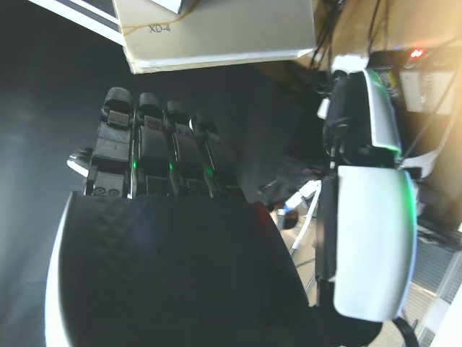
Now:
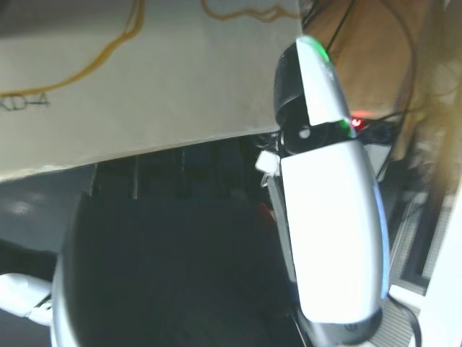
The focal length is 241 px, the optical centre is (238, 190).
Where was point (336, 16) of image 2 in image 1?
out of view
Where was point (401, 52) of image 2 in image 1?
out of view
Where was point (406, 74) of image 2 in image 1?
out of view
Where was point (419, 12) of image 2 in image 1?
out of view
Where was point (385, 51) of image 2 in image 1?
out of view
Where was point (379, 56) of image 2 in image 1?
out of view
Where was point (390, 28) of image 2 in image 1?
out of view
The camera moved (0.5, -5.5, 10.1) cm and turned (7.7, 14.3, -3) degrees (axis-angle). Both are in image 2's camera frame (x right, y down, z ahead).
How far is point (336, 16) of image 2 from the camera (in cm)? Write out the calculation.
In image 1: out of view, so can't triangulate
Depth by eye ≈ 55.6 cm
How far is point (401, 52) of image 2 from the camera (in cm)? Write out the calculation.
In image 1: out of view, so can't triangulate
Depth by eye ≈ 45.7 cm
